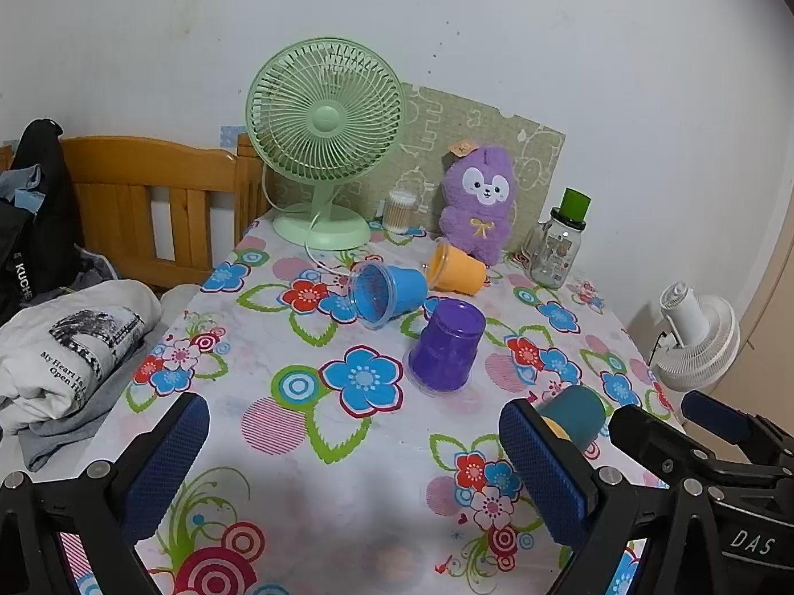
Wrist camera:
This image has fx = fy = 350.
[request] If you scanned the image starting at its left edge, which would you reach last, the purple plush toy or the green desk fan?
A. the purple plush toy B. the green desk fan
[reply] A.
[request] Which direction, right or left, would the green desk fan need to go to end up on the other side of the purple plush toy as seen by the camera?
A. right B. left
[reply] A.
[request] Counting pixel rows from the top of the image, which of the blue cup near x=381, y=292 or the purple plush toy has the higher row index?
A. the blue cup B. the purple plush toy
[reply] A.
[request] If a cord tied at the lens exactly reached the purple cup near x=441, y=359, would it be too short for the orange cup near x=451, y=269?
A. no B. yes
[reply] B.
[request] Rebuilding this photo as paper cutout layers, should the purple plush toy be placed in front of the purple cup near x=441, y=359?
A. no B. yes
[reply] A.
